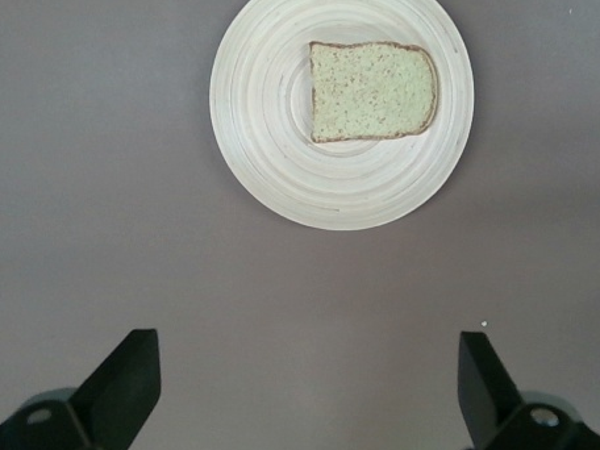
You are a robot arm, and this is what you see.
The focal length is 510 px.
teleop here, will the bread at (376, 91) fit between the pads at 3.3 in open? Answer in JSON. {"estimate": false}
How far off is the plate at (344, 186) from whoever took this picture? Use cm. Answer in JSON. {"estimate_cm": 61.8}
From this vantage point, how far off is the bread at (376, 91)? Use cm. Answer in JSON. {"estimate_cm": 58.2}
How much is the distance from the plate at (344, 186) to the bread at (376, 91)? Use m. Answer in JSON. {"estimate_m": 0.121}
